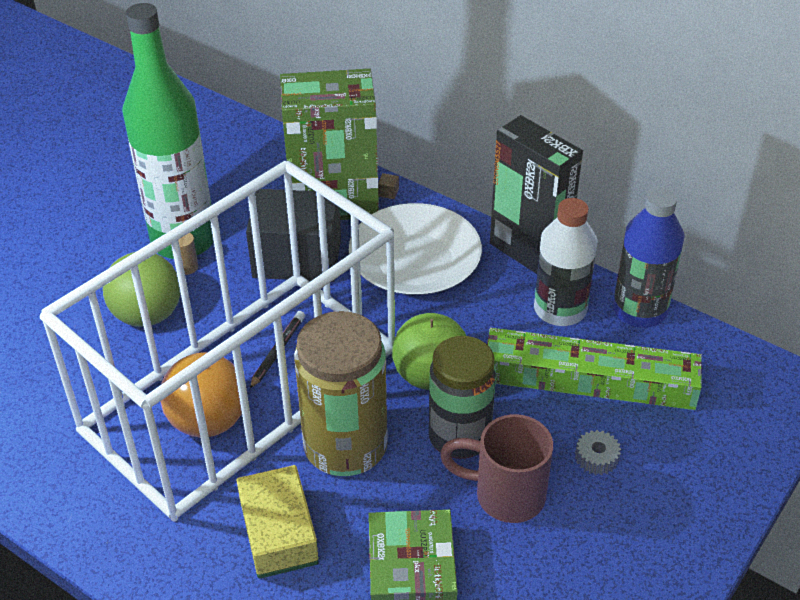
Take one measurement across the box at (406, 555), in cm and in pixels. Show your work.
Actual span ≈ 7.3 cm
Edge pixels: (370, 556), (453, 554)
Span in the image = √((453 - 370)² + (556 - 554)²) = 83 px
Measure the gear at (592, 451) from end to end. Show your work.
Actual span ≈ 4.1 cm
Edge pixels: (576, 449), (619, 456)
Span in the image = √((619 - 576)² + (456 - 449)²) = 44 px
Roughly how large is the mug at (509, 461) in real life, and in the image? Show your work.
Actual span ≈ 8.9 cm
Edge pixels: (477, 491), (547, 429)
Span in the image = √((547 - 477)² + (491 - 429)²) = 94 px
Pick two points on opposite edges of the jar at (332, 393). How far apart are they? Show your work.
Actual span ≈ 7.9 cm
Edge pixels: (298, 394), (385, 392)
Span in the image = √((385 - 298)² + (394 - 392)²) = 87 px
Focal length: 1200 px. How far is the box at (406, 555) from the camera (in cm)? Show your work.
Distance = focal length · actual span / span in the image = 1200 · 7.3 / 83 = 105.5 cm
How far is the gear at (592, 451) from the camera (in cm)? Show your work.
Distance = focal length · actual span / span in the image = 1200 · 4.1 / 44 = 111.8 cm
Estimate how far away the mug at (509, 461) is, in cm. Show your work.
Distance = focal length · actual span / span in the image = 1200 · 8.9 / 94 = 113.6 cm
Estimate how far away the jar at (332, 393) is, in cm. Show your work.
Distance = focal length · actual span / span in the image = 1200 · 7.9 / 87 = 109.0 cm
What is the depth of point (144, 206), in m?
1.332
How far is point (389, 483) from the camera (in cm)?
114.8
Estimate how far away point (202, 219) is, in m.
1.158
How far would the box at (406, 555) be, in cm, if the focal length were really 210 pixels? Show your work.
Distance = focal length · actual span / span in the image = 210 · 7.3 / 83 = 18.5 cm
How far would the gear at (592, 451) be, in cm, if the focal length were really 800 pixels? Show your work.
Distance = focal length · actual span / span in the image = 800 · 4.1 / 44 = 74.5 cm
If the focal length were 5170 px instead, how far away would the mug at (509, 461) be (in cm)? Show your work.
Distance = focal length · actual span / span in the image = 5170 · 8.9 / 94 = 489.5 cm
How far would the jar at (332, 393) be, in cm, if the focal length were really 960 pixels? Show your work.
Distance = focal length · actual span / span in the image = 960 · 7.9 / 87 = 87.2 cm
